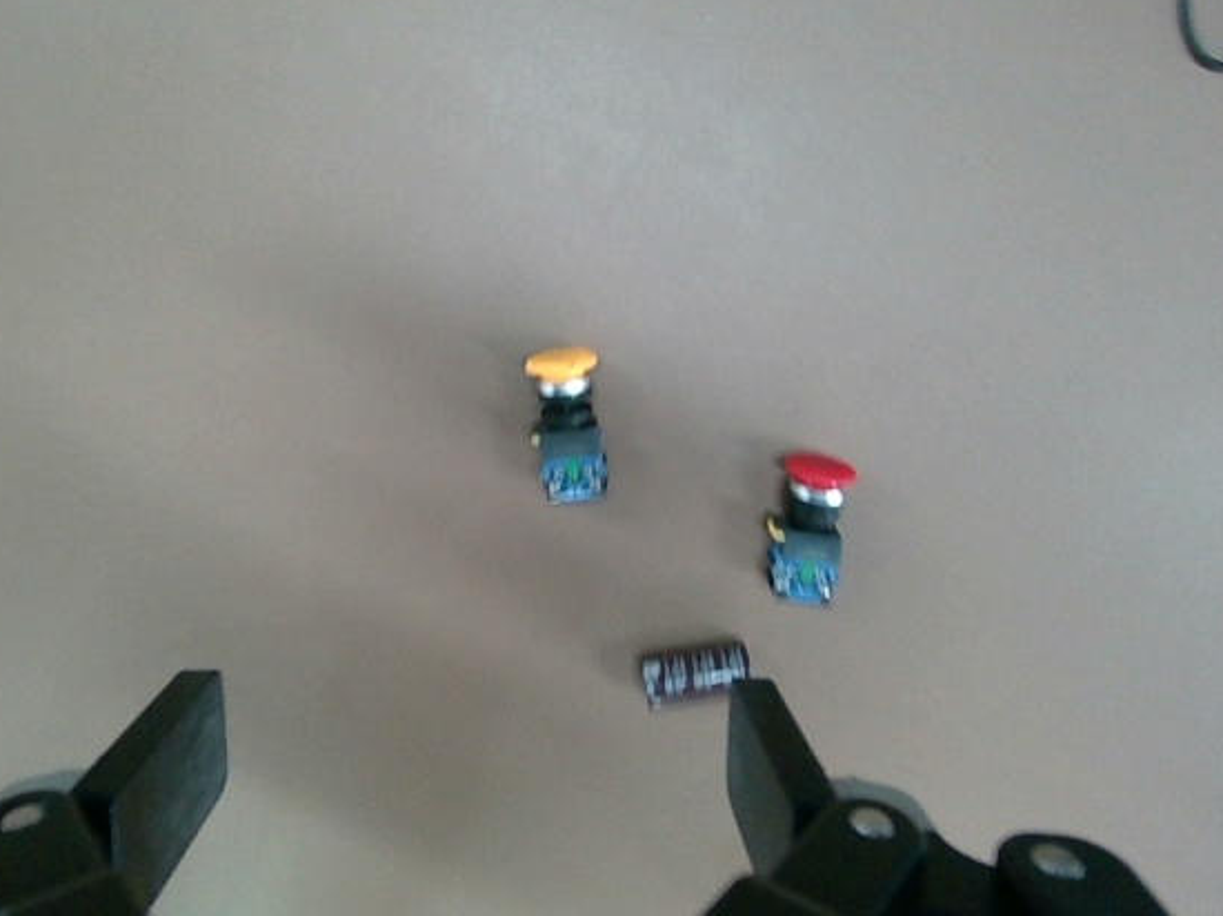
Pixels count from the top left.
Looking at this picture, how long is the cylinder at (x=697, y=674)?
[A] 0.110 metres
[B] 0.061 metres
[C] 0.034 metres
B
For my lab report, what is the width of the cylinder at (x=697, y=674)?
0.029 metres
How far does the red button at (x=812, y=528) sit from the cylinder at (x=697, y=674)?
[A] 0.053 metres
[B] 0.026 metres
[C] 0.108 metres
C
